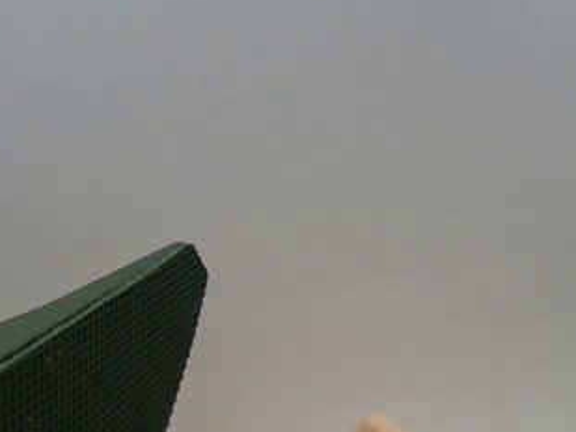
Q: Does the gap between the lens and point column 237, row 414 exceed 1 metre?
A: No
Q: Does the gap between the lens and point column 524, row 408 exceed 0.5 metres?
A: Yes
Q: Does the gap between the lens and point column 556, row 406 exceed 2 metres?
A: No
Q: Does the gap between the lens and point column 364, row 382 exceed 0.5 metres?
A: Yes
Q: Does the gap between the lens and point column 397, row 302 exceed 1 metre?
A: No
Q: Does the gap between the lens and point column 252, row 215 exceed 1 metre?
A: No
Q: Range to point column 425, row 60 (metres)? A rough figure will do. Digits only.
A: 0.69
